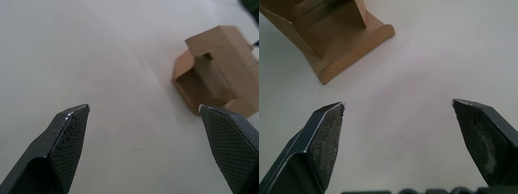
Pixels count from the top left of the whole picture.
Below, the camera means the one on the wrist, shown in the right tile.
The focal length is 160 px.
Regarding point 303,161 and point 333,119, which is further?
point 333,119

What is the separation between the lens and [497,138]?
0.06 m

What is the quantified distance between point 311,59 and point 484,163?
0.21 meters

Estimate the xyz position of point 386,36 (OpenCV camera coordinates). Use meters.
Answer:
(-0.003, -0.076, 0.199)

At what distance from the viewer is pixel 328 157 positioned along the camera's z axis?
7.2cm

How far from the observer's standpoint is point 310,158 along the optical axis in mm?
58

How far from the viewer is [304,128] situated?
6.5 cm

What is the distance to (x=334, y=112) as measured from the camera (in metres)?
0.09

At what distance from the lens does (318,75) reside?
18.4 centimetres

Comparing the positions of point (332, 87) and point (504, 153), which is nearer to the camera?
point (504, 153)

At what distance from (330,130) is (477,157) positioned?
74 millimetres

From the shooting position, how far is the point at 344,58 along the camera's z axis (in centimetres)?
18.6

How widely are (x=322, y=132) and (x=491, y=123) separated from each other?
0.07 meters

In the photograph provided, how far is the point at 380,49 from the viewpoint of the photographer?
20.1 cm

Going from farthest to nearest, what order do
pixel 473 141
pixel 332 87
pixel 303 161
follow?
pixel 332 87 → pixel 473 141 → pixel 303 161

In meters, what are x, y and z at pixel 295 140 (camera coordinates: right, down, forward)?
(-0.036, 0.017, 0.060)

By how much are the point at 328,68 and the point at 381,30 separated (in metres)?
0.08
